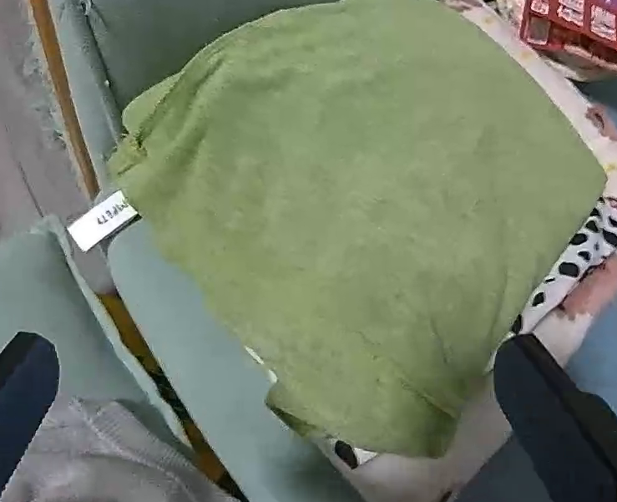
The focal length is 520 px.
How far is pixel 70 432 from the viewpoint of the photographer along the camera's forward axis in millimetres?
256

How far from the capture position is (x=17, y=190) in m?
0.74

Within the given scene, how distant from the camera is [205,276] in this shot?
24.0 cm

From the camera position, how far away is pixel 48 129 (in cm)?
80.9

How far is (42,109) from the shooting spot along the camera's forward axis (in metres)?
0.83

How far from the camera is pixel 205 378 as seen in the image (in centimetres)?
23.6

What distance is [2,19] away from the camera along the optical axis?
942 mm

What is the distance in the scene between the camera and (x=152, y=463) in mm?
253

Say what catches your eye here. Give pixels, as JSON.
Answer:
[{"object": "red box", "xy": [592, 1]}, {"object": "folded green cloth", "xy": [350, 201]}]
